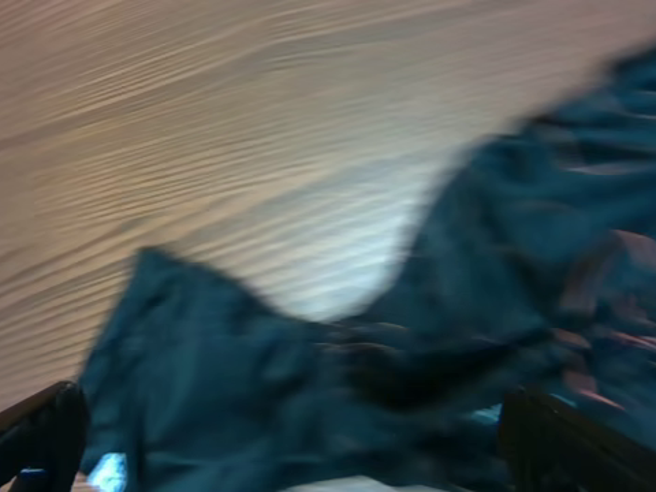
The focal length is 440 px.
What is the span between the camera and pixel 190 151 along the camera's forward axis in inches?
12.17

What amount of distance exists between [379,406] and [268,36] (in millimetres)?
259

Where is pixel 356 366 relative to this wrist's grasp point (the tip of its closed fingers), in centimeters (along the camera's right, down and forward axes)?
(2.4, 3.8, 17.5)

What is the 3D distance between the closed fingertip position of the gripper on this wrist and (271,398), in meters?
0.19

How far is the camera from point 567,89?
0.28 meters

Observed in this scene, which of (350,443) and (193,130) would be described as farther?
(193,130)

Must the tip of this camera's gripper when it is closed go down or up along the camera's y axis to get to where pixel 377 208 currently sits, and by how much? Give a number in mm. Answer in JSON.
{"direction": "up", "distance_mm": 58}

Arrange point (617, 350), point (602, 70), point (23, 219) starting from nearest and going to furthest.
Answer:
point (617, 350) → point (602, 70) → point (23, 219)

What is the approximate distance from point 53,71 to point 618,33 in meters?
0.40

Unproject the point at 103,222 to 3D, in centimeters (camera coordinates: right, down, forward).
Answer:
(-16.5, -1.8, 31.2)

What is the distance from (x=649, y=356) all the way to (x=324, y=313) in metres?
0.18

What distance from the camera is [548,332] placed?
0.26 metres

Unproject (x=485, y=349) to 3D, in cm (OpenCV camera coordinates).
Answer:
(9.0, 5.9, 26.2)

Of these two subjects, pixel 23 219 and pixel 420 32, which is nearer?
pixel 420 32

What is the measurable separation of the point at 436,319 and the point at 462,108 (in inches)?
5.21

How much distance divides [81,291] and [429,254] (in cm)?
24.4

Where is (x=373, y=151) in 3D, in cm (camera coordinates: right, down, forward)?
(2.9, -6.1, 29.0)

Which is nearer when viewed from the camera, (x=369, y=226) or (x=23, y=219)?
(x=369, y=226)

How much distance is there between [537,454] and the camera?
8.5 centimetres

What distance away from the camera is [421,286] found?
273mm

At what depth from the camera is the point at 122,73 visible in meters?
0.33

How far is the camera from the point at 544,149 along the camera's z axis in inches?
10.69

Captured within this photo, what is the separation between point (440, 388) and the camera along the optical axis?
0.857ft

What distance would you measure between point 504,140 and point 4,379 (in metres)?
0.38

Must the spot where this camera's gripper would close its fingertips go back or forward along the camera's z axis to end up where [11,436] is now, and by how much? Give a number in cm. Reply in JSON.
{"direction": "back", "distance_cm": 2.8}

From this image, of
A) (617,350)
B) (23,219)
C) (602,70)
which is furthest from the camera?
(23,219)

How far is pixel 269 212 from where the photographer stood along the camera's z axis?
29.4 cm
